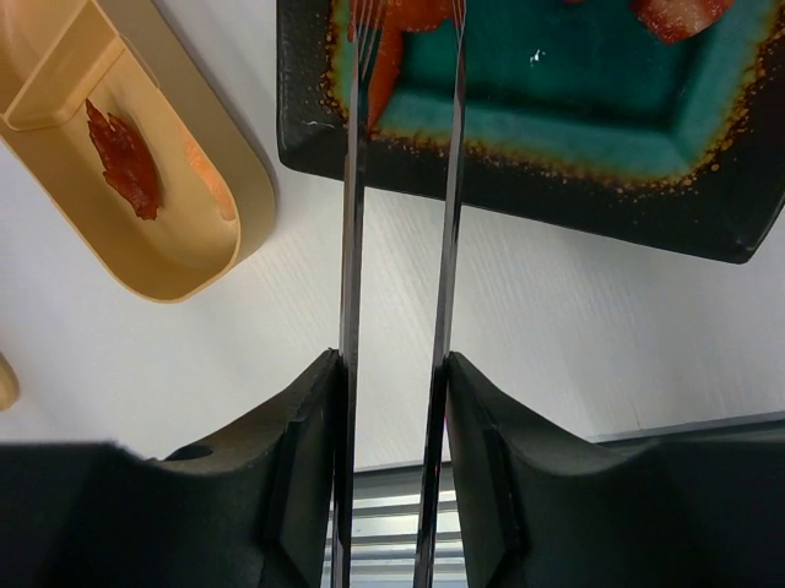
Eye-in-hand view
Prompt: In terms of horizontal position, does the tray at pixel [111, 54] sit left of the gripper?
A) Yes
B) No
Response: A

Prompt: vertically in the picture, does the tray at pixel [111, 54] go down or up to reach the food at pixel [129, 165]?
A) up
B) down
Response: B

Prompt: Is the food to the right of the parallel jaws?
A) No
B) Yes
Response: A

